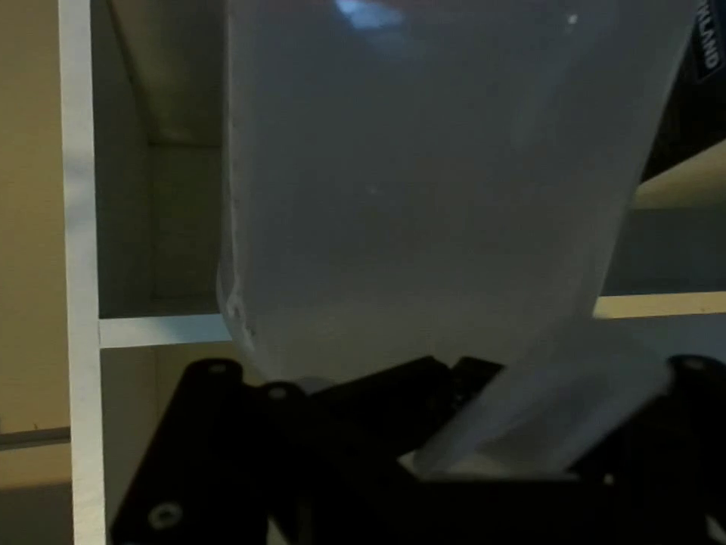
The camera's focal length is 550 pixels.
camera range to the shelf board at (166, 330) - 0.25 m
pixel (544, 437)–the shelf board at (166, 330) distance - 0.19 m
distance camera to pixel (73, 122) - 0.25 m
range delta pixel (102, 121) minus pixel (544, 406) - 0.17 m
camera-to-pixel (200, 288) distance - 0.63 m
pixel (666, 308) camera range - 0.33 m
